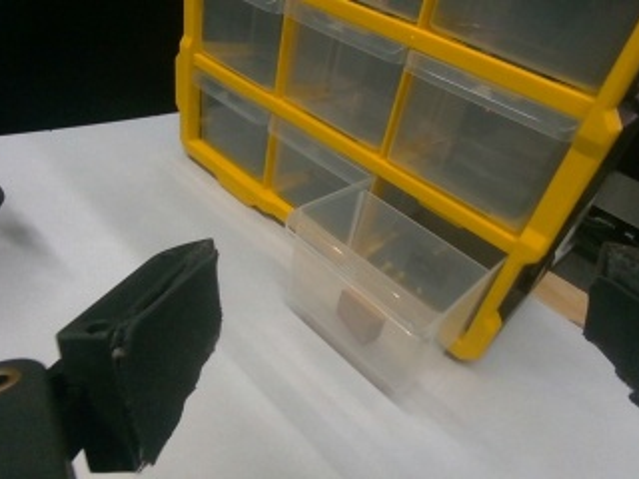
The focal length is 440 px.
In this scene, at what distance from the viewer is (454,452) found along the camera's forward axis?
0.276 meters

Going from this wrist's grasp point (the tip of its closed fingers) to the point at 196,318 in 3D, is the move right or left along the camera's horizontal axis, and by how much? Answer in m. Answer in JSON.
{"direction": "left", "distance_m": 0.042}

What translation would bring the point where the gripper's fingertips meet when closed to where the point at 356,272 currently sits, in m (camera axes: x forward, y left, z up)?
(0.141, -0.003, -0.013)

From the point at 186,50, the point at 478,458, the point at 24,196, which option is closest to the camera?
the point at 478,458

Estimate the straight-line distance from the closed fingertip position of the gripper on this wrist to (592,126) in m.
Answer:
0.176

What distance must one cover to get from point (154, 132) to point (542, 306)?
1.589 ft

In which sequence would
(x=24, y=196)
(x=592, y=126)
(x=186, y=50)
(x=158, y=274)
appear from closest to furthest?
(x=158, y=274) < (x=592, y=126) < (x=24, y=196) < (x=186, y=50)

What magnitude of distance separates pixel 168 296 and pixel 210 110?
0.429 meters

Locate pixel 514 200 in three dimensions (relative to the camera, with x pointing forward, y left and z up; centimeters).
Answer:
(26.7, -12.5, 2.5)

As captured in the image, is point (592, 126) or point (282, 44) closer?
point (592, 126)

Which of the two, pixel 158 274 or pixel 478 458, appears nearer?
pixel 158 274

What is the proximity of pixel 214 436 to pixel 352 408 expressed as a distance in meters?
0.089

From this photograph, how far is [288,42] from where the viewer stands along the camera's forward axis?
1.176 ft

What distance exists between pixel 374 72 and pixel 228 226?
20.2cm

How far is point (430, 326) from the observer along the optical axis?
22.9cm

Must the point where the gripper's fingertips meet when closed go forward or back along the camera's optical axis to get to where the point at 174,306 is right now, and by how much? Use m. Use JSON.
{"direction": "back", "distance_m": 0.036}

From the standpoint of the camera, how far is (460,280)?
0.957ft

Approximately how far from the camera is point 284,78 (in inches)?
14.82

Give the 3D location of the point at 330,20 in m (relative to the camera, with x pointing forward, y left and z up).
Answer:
(0.317, -0.009, 0.160)

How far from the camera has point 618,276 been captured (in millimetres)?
75

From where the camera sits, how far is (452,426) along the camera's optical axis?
0.291 meters

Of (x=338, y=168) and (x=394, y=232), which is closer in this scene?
(x=394, y=232)

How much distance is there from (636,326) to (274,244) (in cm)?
36.0

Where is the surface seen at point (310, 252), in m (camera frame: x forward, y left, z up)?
(0.284, 0.005, -0.008)

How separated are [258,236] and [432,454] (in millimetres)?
244

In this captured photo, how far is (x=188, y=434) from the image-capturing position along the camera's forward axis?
262 mm

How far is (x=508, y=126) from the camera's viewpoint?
254 mm
